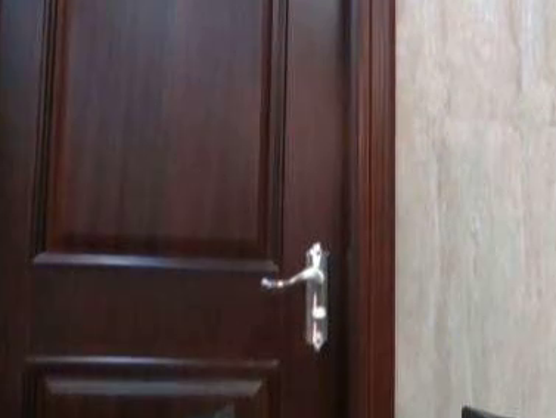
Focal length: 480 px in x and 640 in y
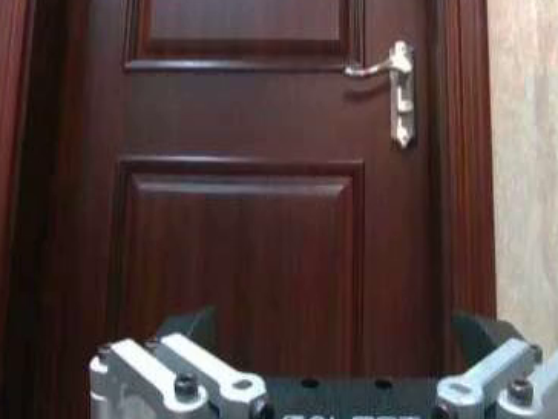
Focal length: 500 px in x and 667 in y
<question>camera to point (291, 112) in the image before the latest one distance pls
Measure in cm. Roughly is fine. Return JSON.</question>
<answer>{"value_cm": 95}</answer>
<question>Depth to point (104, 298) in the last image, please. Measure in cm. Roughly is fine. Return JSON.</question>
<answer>{"value_cm": 92}</answer>
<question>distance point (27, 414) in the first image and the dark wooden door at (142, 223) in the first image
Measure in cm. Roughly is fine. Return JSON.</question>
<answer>{"value_cm": 32}</answer>
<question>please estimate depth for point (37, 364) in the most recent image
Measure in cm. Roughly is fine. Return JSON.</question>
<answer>{"value_cm": 91}</answer>
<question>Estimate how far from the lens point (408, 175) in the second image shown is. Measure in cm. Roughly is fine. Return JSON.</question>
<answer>{"value_cm": 87}</answer>
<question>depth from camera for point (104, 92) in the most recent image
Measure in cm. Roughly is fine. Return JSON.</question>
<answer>{"value_cm": 95}</answer>
